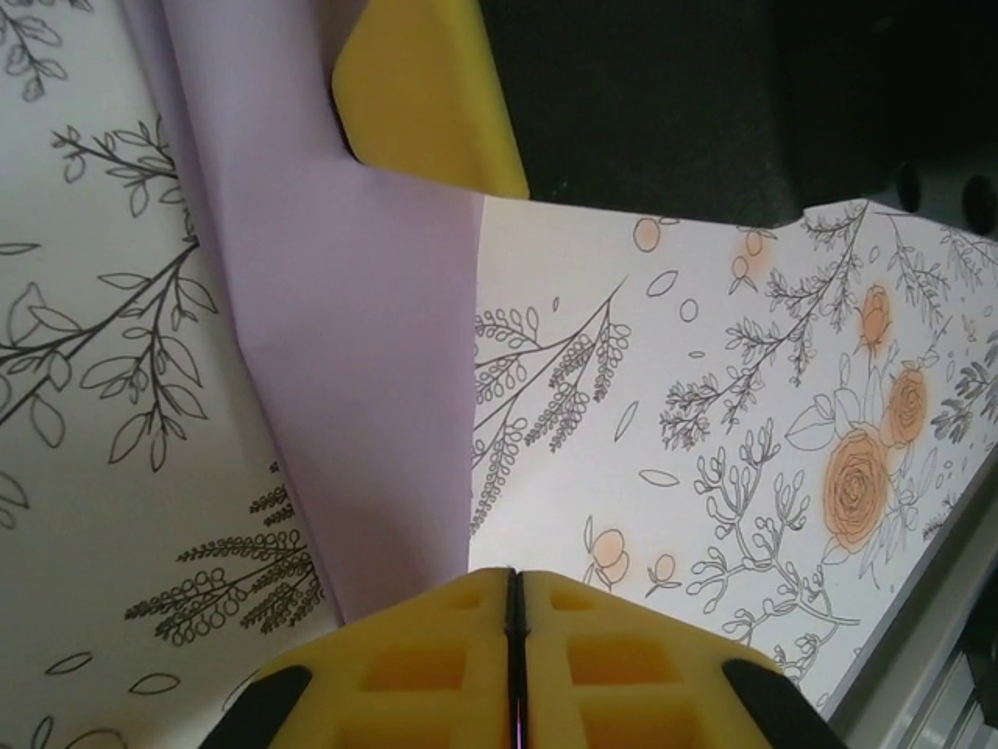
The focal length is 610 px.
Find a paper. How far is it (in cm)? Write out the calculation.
Pixel: (348, 258)
Edges: (234, 314), (475, 234)
Span in the image = √((475 − 234)² + (314 − 234)²) = 254 px
True span ≈ 4.6 cm
Depth = focal length × true span / span in the image = 610 × 4.6 / 254 = 11.0 cm
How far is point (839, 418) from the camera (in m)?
0.19
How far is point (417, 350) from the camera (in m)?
0.11
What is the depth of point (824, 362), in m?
0.18
